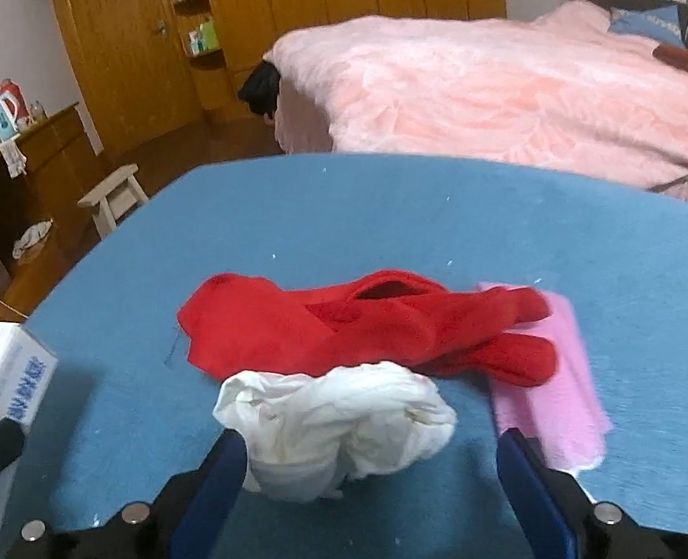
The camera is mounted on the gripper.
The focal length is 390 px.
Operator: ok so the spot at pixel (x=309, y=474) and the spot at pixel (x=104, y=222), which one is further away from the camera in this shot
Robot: the spot at pixel (x=104, y=222)
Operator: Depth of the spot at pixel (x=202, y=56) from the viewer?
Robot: 2.492 m
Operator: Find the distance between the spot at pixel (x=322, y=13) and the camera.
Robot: 2.357 m
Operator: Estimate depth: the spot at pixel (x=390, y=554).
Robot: 0.106 m
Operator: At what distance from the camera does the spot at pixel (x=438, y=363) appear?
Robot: 0.138 m
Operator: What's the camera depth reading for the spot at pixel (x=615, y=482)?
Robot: 0.104 m
